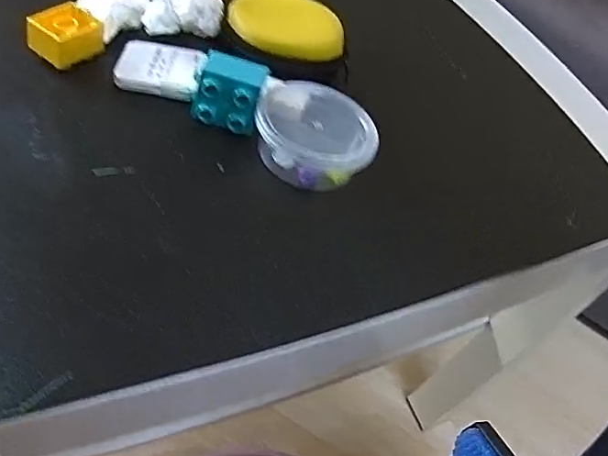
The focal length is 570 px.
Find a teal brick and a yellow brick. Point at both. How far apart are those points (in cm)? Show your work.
Teal brick: at (231, 93), depth ≈ 26.0 cm
Yellow brick: at (62, 33), depth ≈ 27.4 cm
Gap in the image plane ≈ 10.0 cm
Depth gap = 27.4 - 26.0 = 1.4 cm
Straight-line distance = √(gap in the image plane² + depth gap²) = √(10.0² + 1.4²) = 10.1 cm
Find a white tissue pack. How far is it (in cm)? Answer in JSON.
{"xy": [154, 68], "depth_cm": 28.6}
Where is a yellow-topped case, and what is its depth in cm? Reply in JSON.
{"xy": [286, 23], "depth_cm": 30.3}
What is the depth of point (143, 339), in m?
0.205
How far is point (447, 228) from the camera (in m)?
0.271
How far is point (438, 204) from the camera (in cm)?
27.9
